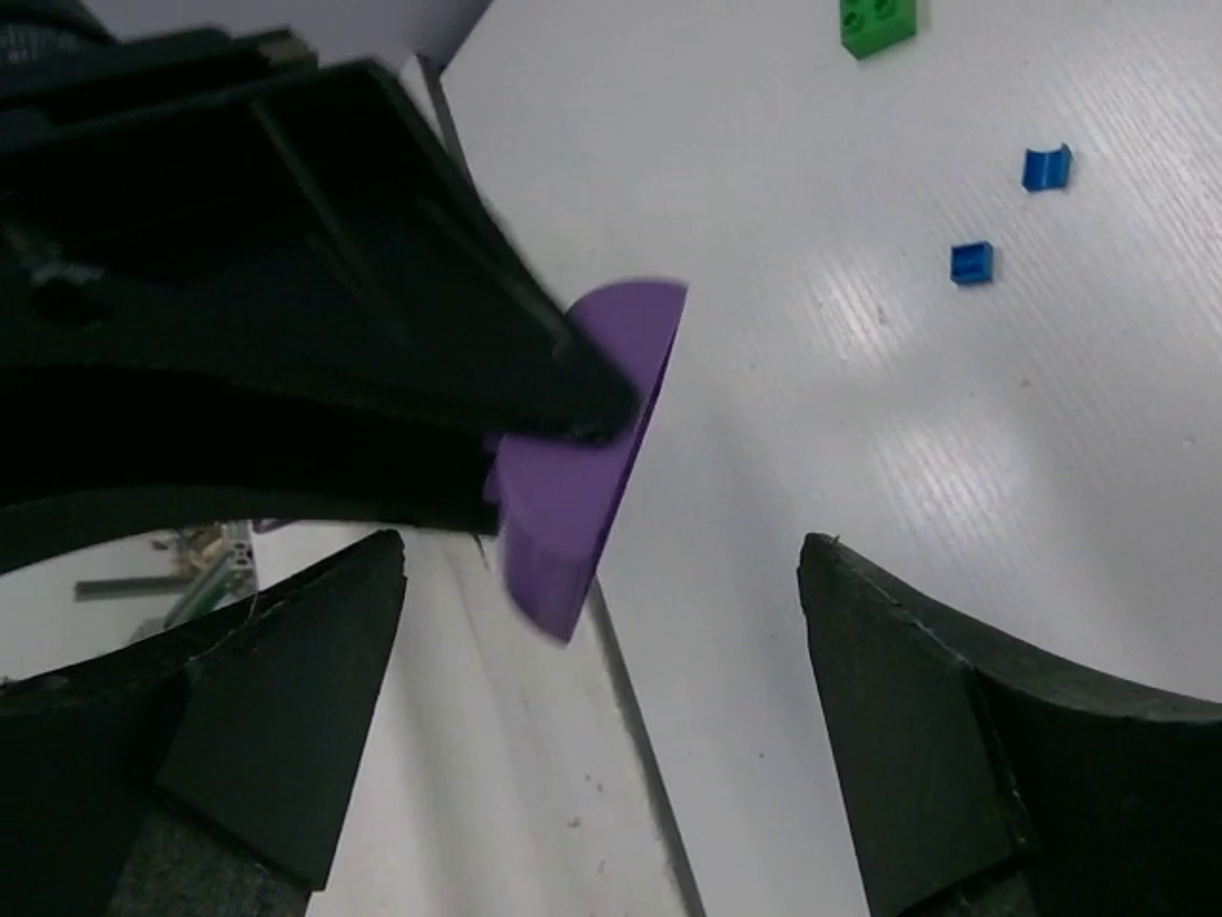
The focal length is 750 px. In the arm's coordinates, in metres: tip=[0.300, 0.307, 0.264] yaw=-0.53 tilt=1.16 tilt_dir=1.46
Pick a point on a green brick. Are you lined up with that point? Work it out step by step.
Green brick: pixel (871, 27)
Where the gripper would land if lowered vertically: (1003, 544)
Gap right in the picture ≈ -0.039 m
Gap up in the picture ≈ 0.252 m
Picture right, in the arm's axes = (cos(yaw), sin(yaw)) = (cos(-0.53), sin(-0.53)) = (0.863, -0.506)
Picture up, in the arm's axes = (-sin(yaw), cos(yaw)) = (0.506, 0.863)
Move = gap right · picture right + gap up · picture up = -0.039 · (0.863, -0.506) + 0.252 · (0.506, 0.863) = (0.094, 0.237) m
New position = tip + move = (0.300, 0.307) + (0.094, 0.237) = (0.394, 0.544) m
Distance to move = √(0.094² + 0.237²) = 0.255 m
Lined up (within 0.02 m)? 0.255 ≥ 0.02, so no
